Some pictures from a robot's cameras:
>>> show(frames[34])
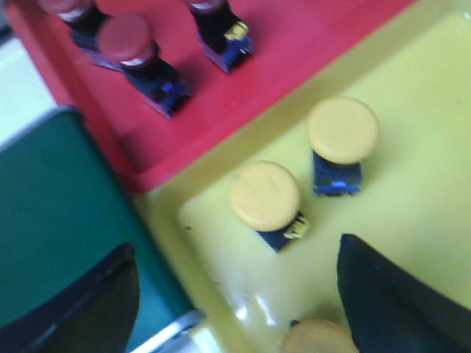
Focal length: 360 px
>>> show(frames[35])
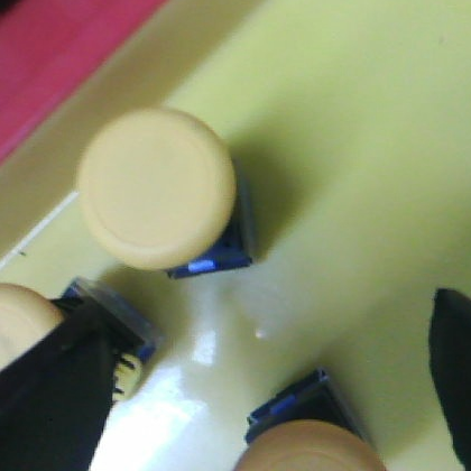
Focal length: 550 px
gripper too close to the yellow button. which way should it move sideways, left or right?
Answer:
Right.
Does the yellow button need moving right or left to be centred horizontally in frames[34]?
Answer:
Left.
